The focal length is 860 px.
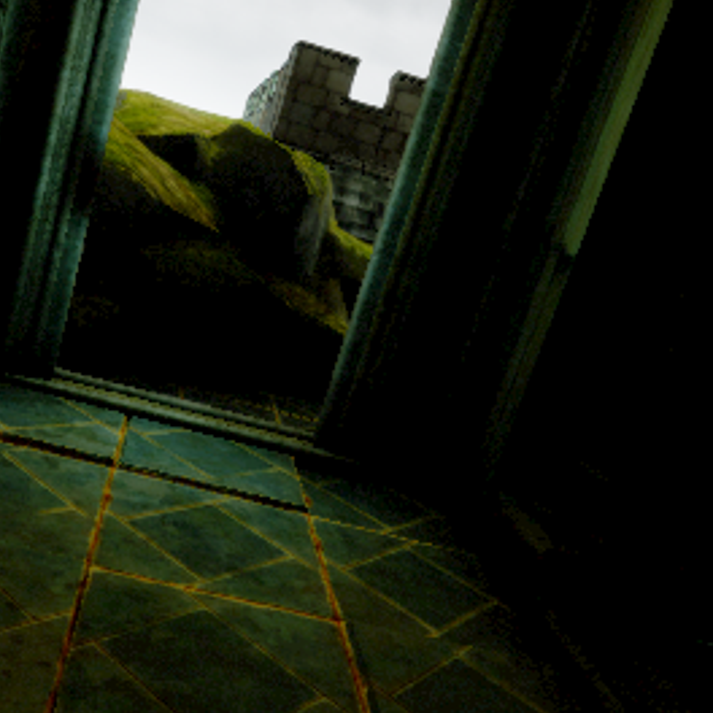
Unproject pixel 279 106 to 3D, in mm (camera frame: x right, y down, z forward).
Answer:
(-1759, -5222, 18402)

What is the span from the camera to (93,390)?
5449 mm

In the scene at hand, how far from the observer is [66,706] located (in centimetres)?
257

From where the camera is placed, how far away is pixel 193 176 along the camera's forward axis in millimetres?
10458

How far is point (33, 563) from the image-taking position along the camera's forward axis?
3239 millimetres

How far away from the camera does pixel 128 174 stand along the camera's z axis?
8.04m

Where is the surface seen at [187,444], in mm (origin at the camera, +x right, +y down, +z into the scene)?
(-1046, 538, 5101)

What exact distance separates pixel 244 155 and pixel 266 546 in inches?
302

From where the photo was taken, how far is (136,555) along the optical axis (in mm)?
3653

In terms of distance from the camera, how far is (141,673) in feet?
9.39

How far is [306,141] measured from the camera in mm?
18471

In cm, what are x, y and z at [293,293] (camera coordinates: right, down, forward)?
(-88, -78, 1102)

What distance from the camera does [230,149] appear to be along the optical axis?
1100 cm
